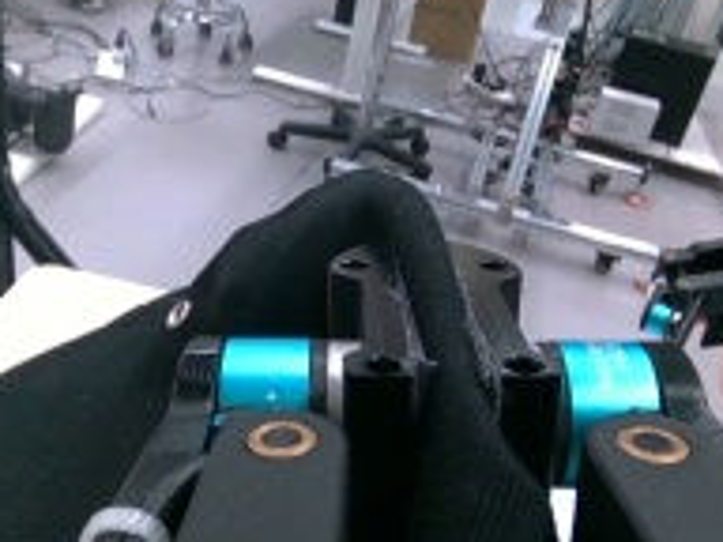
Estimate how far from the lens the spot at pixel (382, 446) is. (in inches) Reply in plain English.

From the lens, the spot at pixel (382, 446) is about 3.4 in away.

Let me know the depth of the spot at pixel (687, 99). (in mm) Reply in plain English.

The distance between the lens and the spot at pixel (687, 99) is 2844 mm.

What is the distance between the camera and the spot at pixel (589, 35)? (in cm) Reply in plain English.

The camera is separated from the spot at pixel (589, 35) by 297.1 cm.

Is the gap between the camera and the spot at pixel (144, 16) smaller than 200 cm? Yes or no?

No

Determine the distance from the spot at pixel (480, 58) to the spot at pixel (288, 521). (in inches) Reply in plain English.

The real-world distance between the spot at pixel (480, 58) and the spot at pixel (288, 521) is approximately 139.1 in.

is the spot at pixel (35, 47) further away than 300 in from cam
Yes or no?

No

